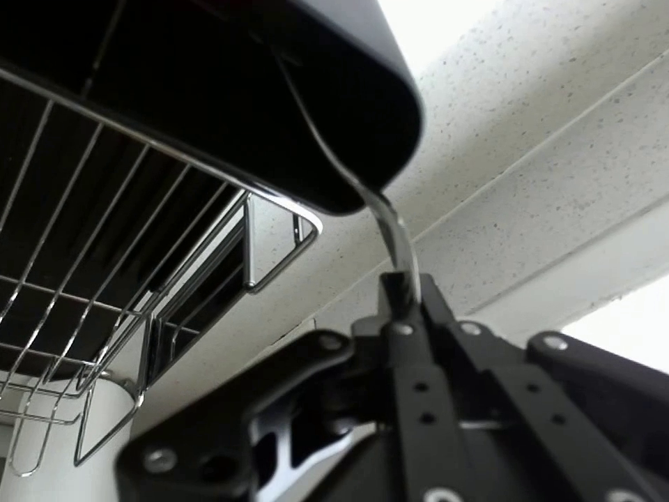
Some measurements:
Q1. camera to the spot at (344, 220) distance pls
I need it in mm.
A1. Around 480 millimetres.

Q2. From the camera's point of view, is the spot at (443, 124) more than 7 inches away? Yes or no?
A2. Yes.

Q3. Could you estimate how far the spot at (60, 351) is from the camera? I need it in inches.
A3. Around 17.0 inches.

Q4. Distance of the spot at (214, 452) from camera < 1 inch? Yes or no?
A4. No.

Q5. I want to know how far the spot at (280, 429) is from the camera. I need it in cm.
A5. Around 10.2 centimetres.

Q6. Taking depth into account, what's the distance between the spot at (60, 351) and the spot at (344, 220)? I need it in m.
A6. Around 0.276 metres.

